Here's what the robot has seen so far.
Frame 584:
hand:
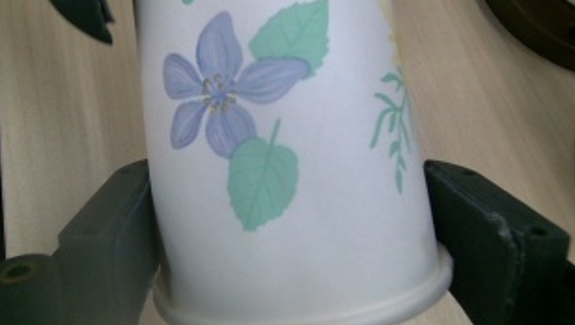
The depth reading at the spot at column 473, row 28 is 18 centimeters.
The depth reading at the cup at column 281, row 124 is 6 centimeters.
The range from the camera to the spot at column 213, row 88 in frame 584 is 6 centimeters.
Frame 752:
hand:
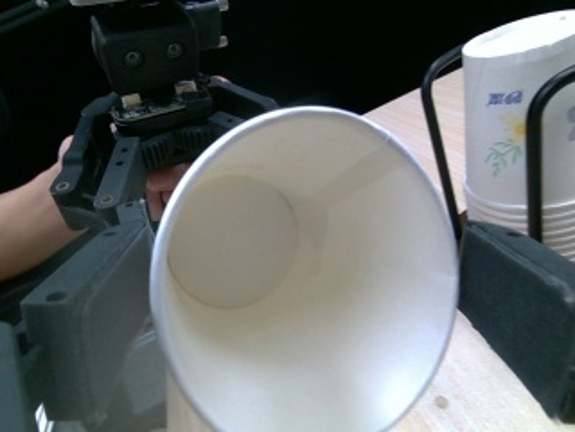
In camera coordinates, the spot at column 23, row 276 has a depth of 38 centimeters.
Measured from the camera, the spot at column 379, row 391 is 9 centimeters away.
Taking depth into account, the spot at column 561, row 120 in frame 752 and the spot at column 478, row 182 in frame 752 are 5 centimeters apart.
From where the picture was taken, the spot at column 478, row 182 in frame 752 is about 22 centimeters away.
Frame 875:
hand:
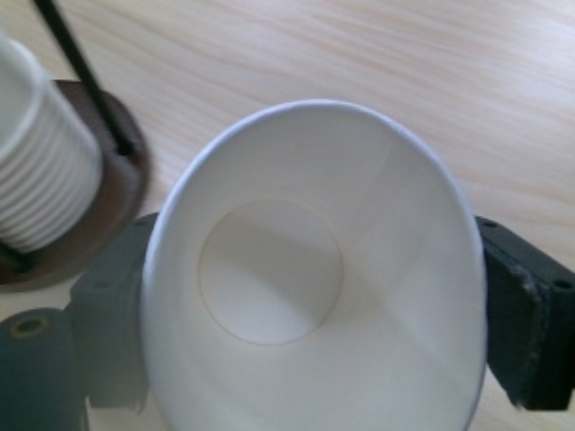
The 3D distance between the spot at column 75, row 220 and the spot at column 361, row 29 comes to 18 centimeters.
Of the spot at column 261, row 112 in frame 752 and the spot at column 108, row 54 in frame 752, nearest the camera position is the spot at column 108, row 54 in frame 752.
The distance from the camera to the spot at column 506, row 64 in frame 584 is 18 centimeters.
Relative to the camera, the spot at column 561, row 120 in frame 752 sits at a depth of 18 centimeters.
